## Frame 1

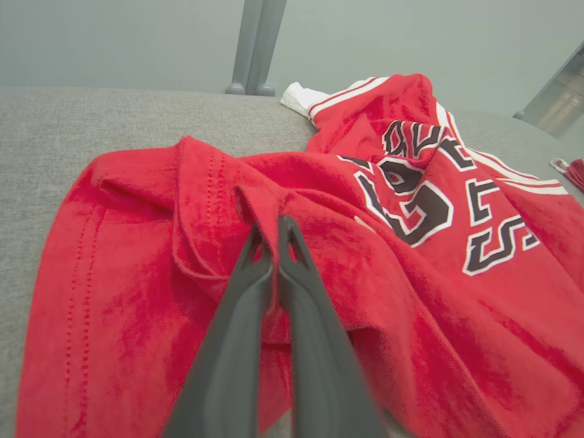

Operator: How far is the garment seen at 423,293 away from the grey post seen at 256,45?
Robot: 52.7 centimetres.
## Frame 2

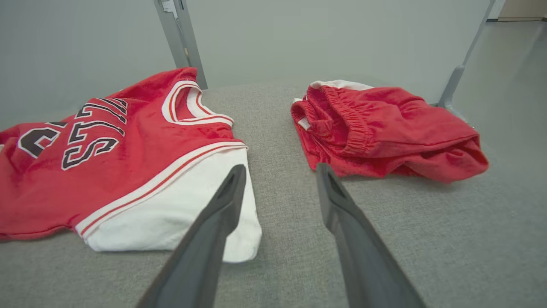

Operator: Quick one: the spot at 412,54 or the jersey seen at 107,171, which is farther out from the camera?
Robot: The spot at 412,54.
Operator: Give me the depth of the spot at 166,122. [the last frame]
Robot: 28.2 centimetres.
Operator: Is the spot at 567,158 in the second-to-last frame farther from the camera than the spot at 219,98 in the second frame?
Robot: Yes.
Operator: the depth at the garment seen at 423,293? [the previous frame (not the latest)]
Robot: 13.3 centimetres.
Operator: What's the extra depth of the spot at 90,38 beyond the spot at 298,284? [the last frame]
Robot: 39.9 centimetres.
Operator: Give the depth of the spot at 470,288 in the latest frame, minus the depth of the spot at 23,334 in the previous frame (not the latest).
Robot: 4.8 centimetres.
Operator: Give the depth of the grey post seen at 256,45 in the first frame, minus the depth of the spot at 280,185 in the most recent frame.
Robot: 30.8 centimetres.
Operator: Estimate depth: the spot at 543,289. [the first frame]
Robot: 18.2 centimetres.
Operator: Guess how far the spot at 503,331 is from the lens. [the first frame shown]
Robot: 13.5 centimetres.
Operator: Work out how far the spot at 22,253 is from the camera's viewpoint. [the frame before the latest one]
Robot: 10.8 centimetres.
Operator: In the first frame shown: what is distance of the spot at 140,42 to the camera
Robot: 41.9 centimetres.
